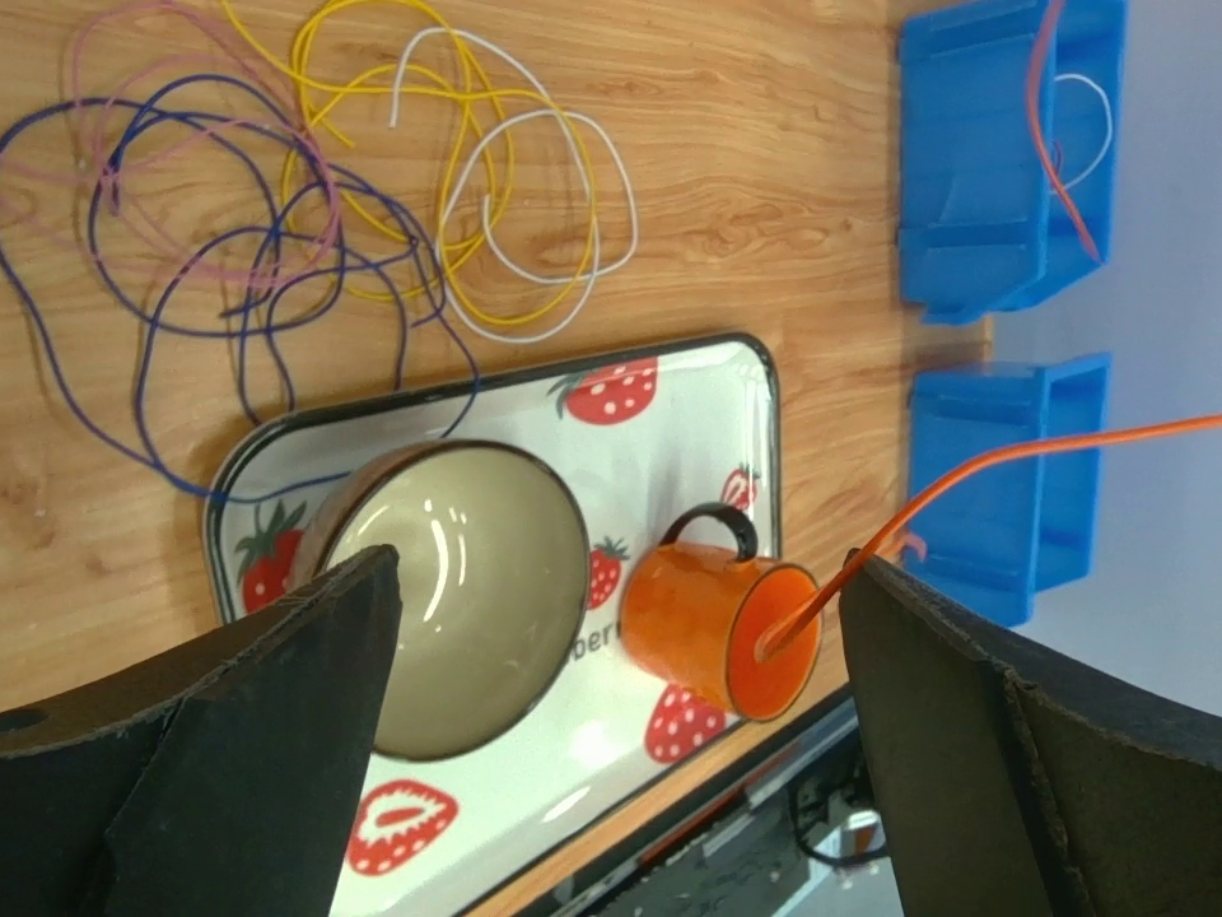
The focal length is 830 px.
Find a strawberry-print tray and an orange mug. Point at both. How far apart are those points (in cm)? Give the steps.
Strawberry-print tray: pixel (648, 422), depth ≈ 48.0 cm
Orange mug: pixel (710, 596), depth ≈ 44.1 cm
Offset in the image plane ≈ 10.0 cm
Depth offset = 48.0 − 44.1 = 3.9 cm
Straight-line distance = √(offset in the image plane² + depth offset²) = √(10.0² + 3.9²) = 10.7 cm
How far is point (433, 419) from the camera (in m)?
0.374
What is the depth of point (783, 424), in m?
0.579
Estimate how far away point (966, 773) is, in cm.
9.4
